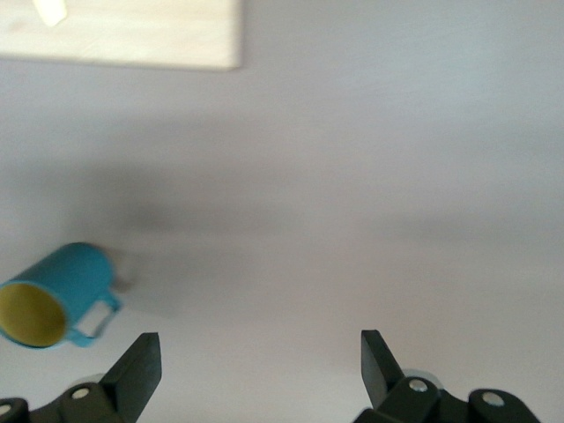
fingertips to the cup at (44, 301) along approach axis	21 cm
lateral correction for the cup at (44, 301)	left
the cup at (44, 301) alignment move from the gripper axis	25 cm to the left, then 6 cm down
